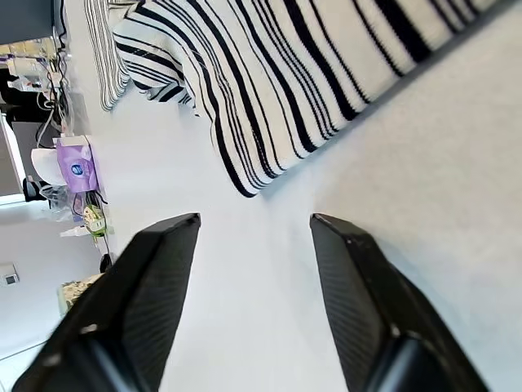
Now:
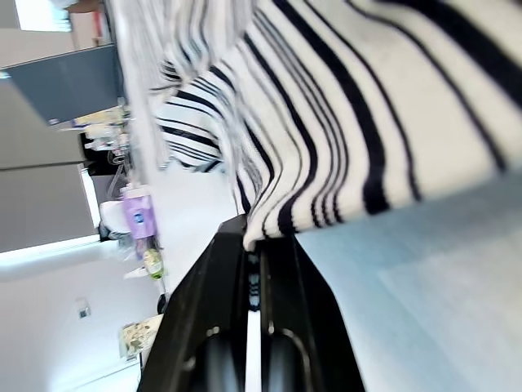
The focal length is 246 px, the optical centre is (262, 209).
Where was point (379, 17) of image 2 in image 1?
out of view
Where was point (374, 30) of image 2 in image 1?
out of view
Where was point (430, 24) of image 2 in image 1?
out of view
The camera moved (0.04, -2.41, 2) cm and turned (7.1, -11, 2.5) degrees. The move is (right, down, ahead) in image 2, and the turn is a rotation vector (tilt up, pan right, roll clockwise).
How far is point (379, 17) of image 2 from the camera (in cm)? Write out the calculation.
Match in image 1: out of view, so can't triangulate
Depth ≈ 7.2 cm
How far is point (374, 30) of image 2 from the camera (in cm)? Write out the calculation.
Match in image 1: out of view, so can't triangulate
Depth ≈ 7.5 cm
